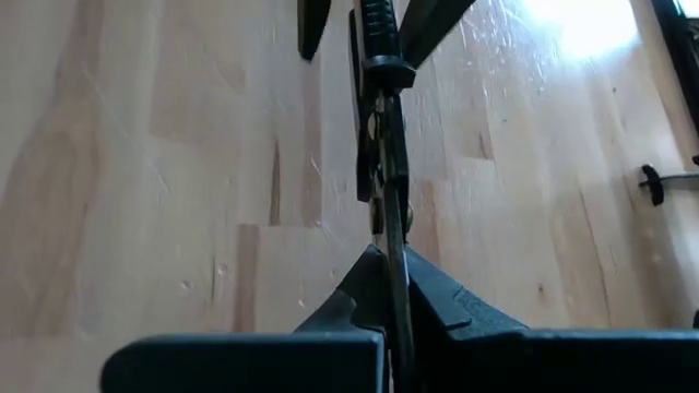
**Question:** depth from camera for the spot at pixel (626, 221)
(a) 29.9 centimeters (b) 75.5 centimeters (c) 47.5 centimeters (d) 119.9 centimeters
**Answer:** (a)

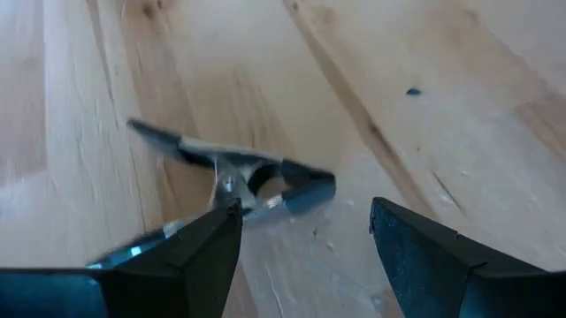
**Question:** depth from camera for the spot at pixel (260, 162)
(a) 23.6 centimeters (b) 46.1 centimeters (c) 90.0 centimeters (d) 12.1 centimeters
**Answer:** (d)

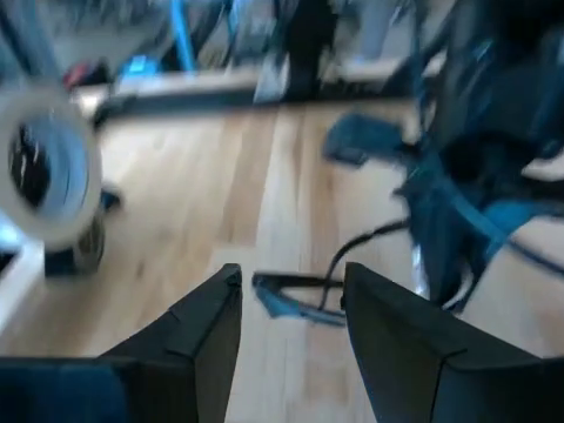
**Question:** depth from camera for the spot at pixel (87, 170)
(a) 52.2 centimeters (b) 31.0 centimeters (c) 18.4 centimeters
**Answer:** (b)

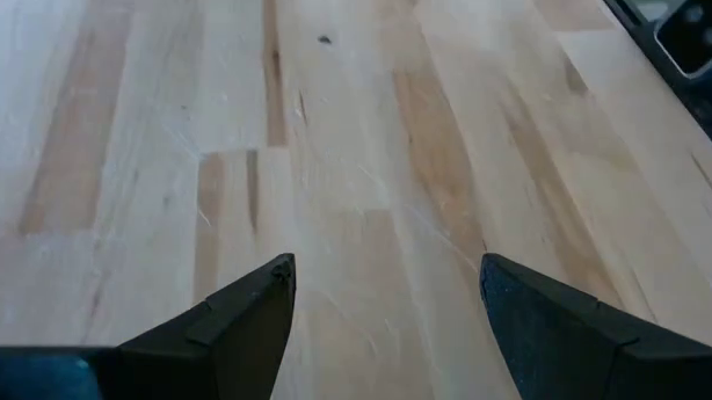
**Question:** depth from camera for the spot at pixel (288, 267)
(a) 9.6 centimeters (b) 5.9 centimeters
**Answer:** (a)

